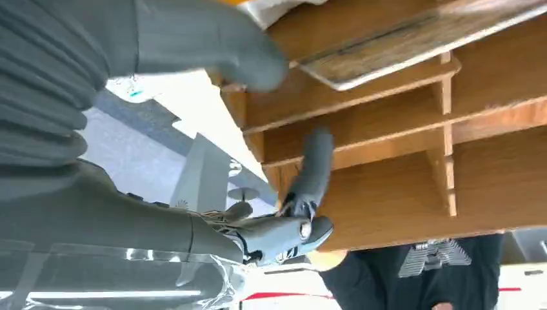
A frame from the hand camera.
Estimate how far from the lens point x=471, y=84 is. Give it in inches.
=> 5.3
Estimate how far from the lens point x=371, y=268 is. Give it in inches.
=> 27.8
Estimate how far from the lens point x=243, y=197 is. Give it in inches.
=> 98.7
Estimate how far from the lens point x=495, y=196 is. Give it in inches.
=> 6.9
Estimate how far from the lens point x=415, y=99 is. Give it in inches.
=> 5.8
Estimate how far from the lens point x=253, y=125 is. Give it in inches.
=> 6.0
